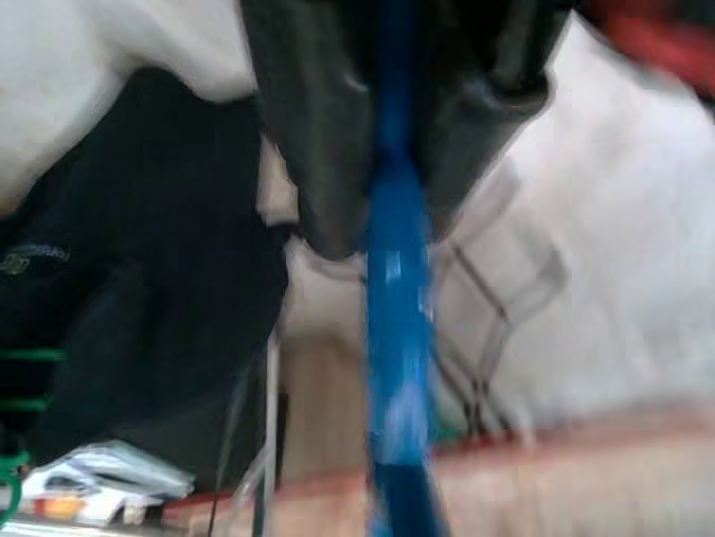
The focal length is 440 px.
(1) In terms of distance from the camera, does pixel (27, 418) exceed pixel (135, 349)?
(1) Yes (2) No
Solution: 2
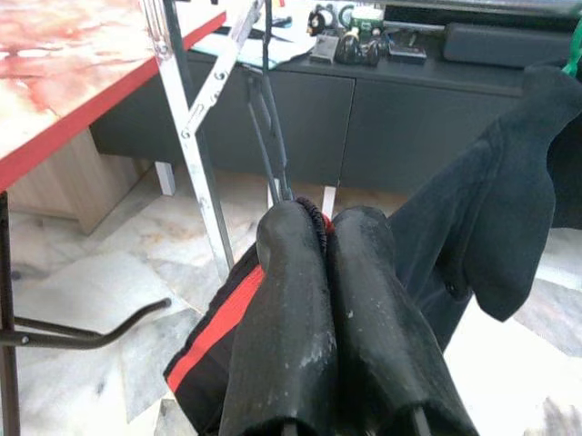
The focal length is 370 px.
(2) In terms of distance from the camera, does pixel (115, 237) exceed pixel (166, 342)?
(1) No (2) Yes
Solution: 2
